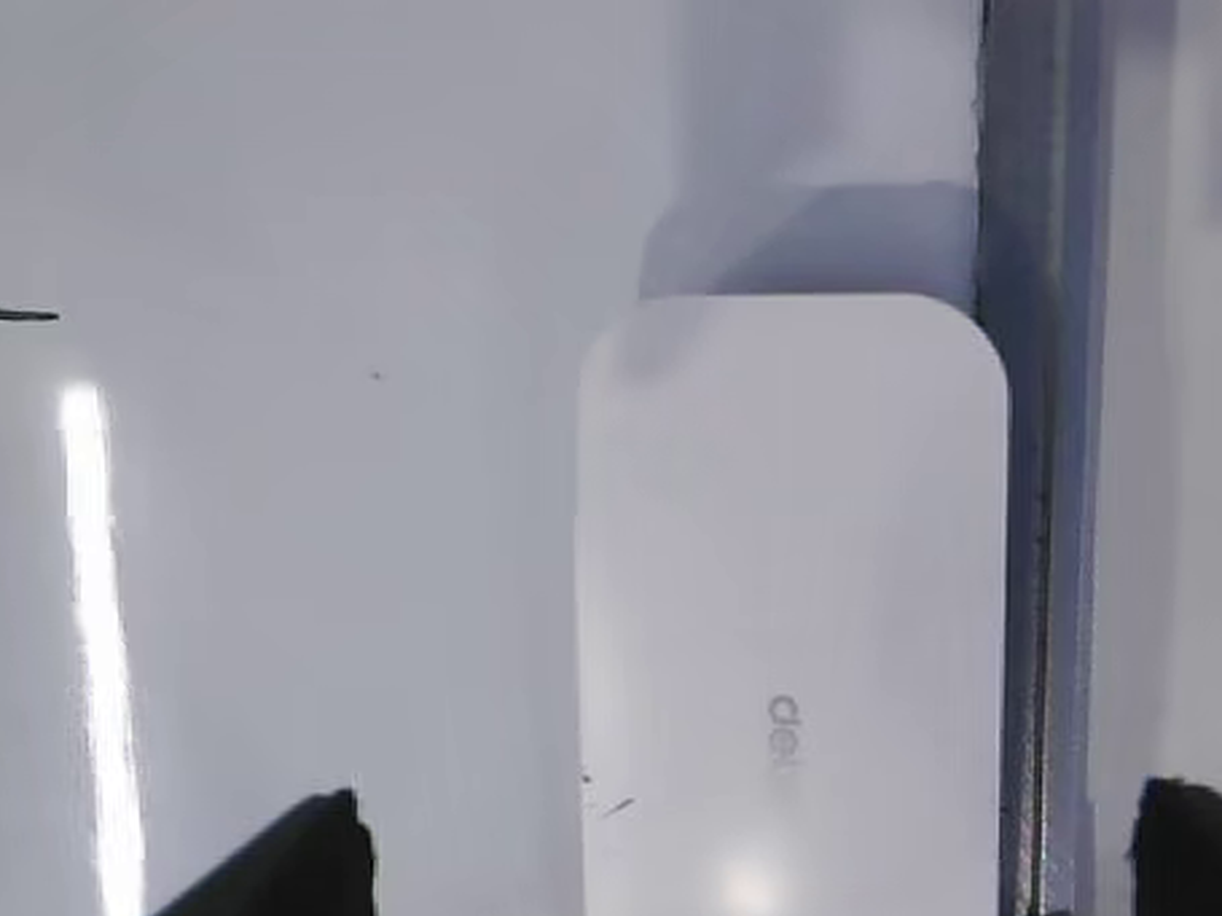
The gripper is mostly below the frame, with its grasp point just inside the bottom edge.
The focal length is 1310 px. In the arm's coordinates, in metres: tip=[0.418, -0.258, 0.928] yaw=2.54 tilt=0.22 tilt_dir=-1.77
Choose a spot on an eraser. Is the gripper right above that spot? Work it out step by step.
Eraser: at (793, 729)
Spot straight below the gripper: (778, 678)
Error right in the picture ≈ 0.002 m
Error up in the picture ≈ -0.007 m
Picture right, in the arm's axes = (cos(yaw), sin(yaw)) = (cos(2.54), sin(2.54)) = (-0.824, 0.566)
Picture up, in the arm's axes = (-sin(yaw), cos(yaw)) = (-0.566, -0.824)
Move = error right · picture right + error up · picture up = 0.002 · (-0.824, 0.566) + (-0.007) · (-0.566, -0.824) = (0.002, 0.007) m
New position = tip + move = (0.418, -0.258) + (0.002, 0.007) = (0.420, -0.251) m
Distance to move = √(0.002² + 0.007²) = 0.007 m
Lined up (within 0.02 m)? 0.007 < 0.02, so yes
